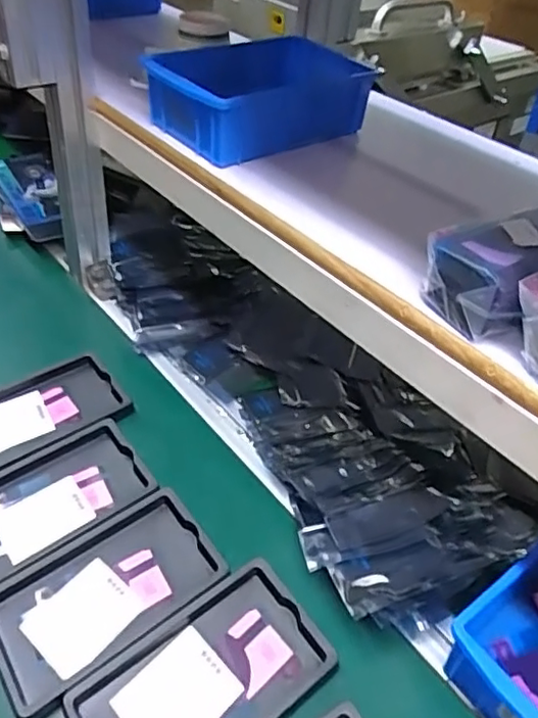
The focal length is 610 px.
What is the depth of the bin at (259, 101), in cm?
58.0
